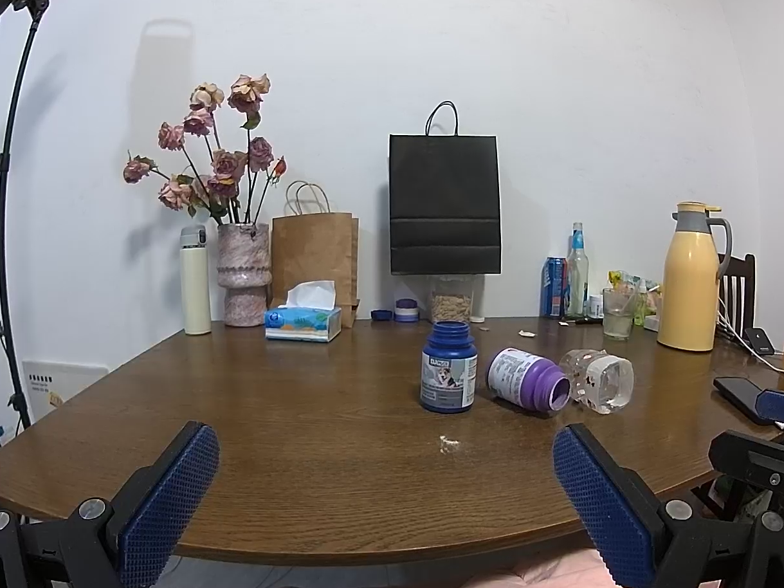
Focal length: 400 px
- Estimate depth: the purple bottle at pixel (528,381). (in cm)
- Approximately 41.1 centimetres.
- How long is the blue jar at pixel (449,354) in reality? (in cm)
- About 10.3 centimetres, I think.
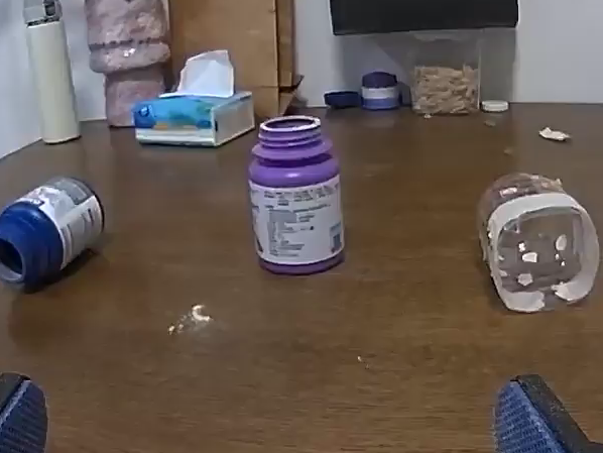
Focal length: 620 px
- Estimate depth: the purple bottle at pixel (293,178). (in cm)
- Approximately 39.4 centimetres.
